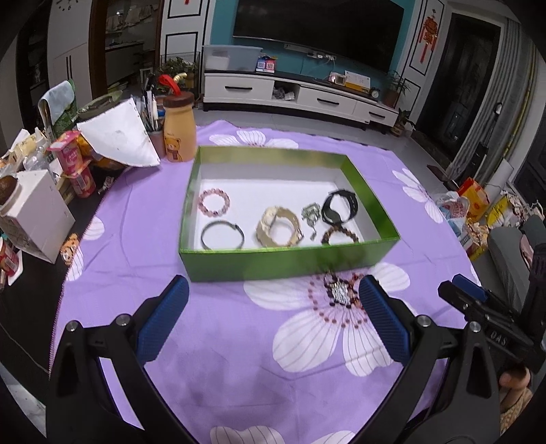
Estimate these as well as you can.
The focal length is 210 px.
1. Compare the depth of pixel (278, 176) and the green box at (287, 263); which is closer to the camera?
green box at (287, 263)
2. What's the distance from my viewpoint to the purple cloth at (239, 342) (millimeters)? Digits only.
201
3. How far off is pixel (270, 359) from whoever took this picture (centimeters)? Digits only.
19.3
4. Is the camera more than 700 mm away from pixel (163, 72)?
Yes.
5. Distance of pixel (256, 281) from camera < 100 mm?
No.
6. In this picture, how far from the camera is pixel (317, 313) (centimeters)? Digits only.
23.9
